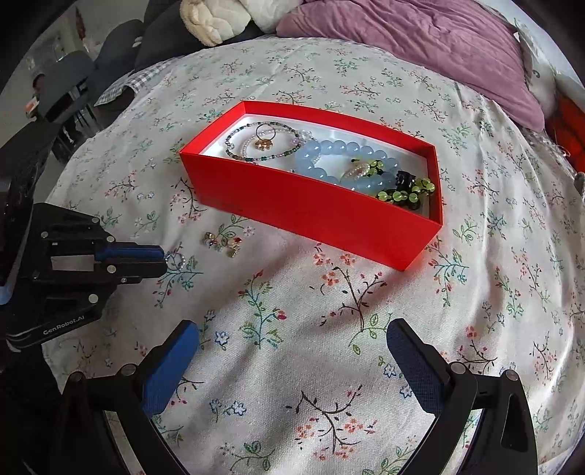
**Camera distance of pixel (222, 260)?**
0.165 metres.

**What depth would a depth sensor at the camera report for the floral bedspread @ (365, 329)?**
0.135 metres.

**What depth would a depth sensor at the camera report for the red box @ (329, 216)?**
0.138 metres.

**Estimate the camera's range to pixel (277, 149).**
0.166 metres.

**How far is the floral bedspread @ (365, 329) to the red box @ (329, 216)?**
0.076 metres.

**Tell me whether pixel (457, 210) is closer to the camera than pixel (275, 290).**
No.

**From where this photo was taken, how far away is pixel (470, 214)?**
0.173 metres.

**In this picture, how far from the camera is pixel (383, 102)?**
0.249 metres.

